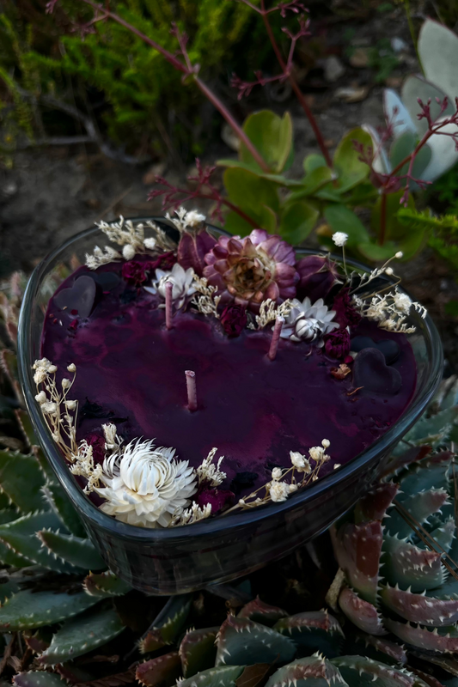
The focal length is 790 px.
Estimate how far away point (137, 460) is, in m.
0.311
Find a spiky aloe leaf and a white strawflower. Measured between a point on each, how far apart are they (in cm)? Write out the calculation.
Spiky aloe leaf: at (82, 635), depth ≈ 36.9 cm
White strawflower: at (146, 485), depth ≈ 30.5 cm
Gap in the image plane ≈ 9.0 cm
Depth gap = 36.9 − 30.5 = 6.4 cm
Straight-line distance = √(gap in the image plane² + depth gap²) = √(9.0² + 6.4²) = 11.0 cm
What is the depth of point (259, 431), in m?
0.340
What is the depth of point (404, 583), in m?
0.371
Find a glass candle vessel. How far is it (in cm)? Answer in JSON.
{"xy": [217, 533], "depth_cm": 30.2}
